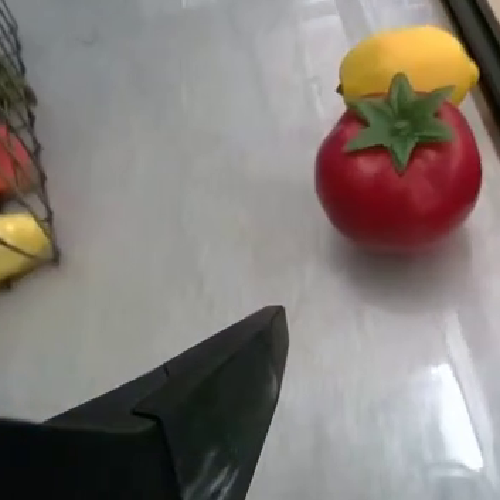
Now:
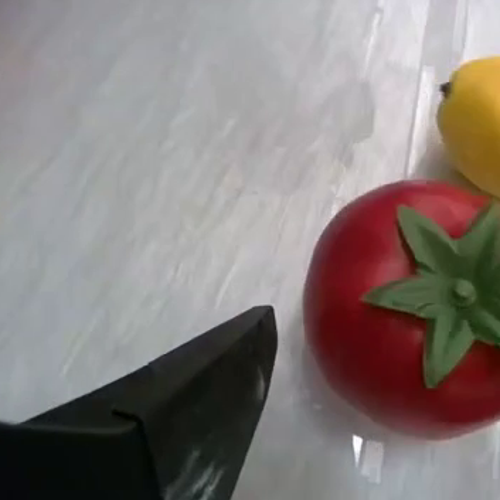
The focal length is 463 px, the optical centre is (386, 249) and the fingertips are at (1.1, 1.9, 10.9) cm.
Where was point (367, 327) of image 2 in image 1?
[353, 165]
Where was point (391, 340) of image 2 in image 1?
[368, 164]
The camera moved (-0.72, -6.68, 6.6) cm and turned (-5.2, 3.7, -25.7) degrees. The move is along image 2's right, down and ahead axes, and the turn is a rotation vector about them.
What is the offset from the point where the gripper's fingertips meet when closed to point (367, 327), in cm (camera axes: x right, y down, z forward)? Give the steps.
Match in image 1: (353, 165)
Lens distortion: small
Corrected for the turn = (353, 165) rotated by (5.2, -3.7, 25.7) degrees = (373, 109)
Disparity in y = 109 - 327 = -218 px
Pixels from centre = 109 - 249 = -140 px
Depth = (focal length × move down - pixels from centre × move ahead) / disparity = (463 × (-6.68) - (-140) × 6.6) / (-218) = (-3092.84 - (-924)) / (-218) = -2168.84 / (-218) = 9.9 cm
Right of the camera = (x - centre x) × depth / focal length = (367 - 386) × 9.9 / 463 = -0.4 cm
Down from the camera = (y - centre y) × depth / focal length = (327 - 249) × 9.9 / 463 = 1.7 cm
Offset = (right, down, depth) - fingertips = (-0.4, 1.7, 9.9) - (1.1, 1.9, 10.9) = (-1.5, -0.2, -1.0) cm
Between the fingers? yes
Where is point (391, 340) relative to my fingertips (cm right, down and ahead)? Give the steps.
Match in image 1: (368, 164)
Lens distortion: small
Corrected for the turn = (368, 164) rotated by (5.2, -3.7, 25.7) degrees = (387, 115)
Disparity in y = 115 - 340 = -225 px
Pixels from centre = 115 - 249 = -134 px
Depth = (focal length × move down - pixels from centre × move ahead) / disparity = (463 × (-6.68) - (-134) × 6.6) / (-225) = (-3092.84 - (-884.4)) / (-225) = -2208.44 / (-225) = 9.8 cm
Right of the camera = (x - centre x) × depth / focal length = (391 - 386) × 9.8 / 463 = 0.1 cm
Down from the camera = (y - centre y) × depth / focal length = (340 - 249) × 9.8 / 463 = 1.9 cm
Offset = (right, down, depth) - fingertips = (0.1, 1.9, 9.8) - (1.1, 1.9, 10.9) = (-1.0, 0.0, -1.1) cm
Between the fingers? yes
